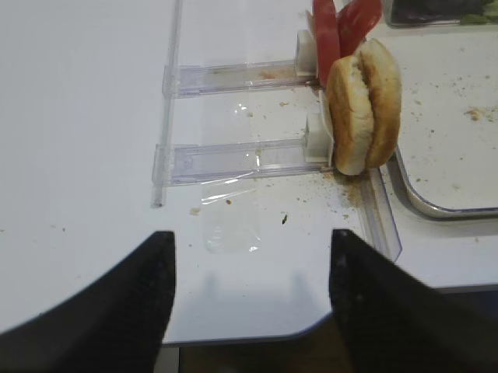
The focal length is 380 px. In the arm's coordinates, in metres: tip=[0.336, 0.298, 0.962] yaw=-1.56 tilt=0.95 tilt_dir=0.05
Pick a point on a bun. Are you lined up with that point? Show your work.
Bun: pixel (352, 113)
Going straight down, the gripper lands at: (263, 340)
Offset right in the picture ≈ 0.063 m
Offset up in the picture ≈ 0.125 m
Picture right, in the arm's axes = (cos(yaw), sin(yaw)) = (cos(-1.56), sin(-1.56)) = (0.011, -1.000)
Picture up, in the arm's axes = (-sin(yaw), cos(yaw)) = (1.000, 0.011)
Move = offset right · picture right + offset up · picture up = 0.063 · (0.011, -1.000) + 0.125 · (1.000, 0.011) = (0.126, -0.062) m
Goal = tip + move = (0.336, 0.298) + (0.126, -0.062) = (0.462, 0.236) m
Length of the move = √(0.126² + (-0.062)²) = 0.140 m
Lined up (within 0.02 m)? 0.140 ≥ 0.02, so no
